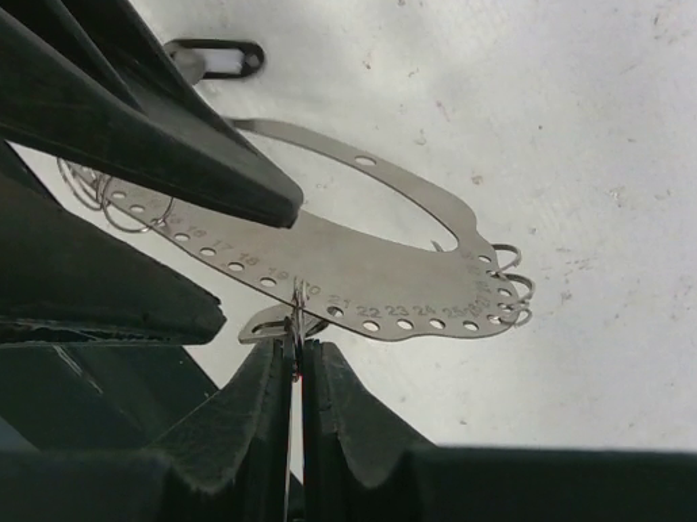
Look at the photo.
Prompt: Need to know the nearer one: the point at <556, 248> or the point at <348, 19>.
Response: The point at <348, 19> is in front.

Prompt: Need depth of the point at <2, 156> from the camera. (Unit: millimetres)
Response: About 301 millimeters from the camera.

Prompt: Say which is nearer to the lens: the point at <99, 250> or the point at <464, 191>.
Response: The nearer one is the point at <99, 250>.

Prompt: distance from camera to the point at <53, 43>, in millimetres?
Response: Depth: 88 millimeters.

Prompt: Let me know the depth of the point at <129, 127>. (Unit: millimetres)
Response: Estimated at 83 millimeters.

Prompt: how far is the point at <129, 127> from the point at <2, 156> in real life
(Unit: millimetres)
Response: 269 millimeters

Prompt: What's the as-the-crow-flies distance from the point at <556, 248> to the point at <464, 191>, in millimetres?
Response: ~63 millimeters

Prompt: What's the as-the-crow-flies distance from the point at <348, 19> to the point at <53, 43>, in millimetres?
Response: They're about 203 millimeters apart.

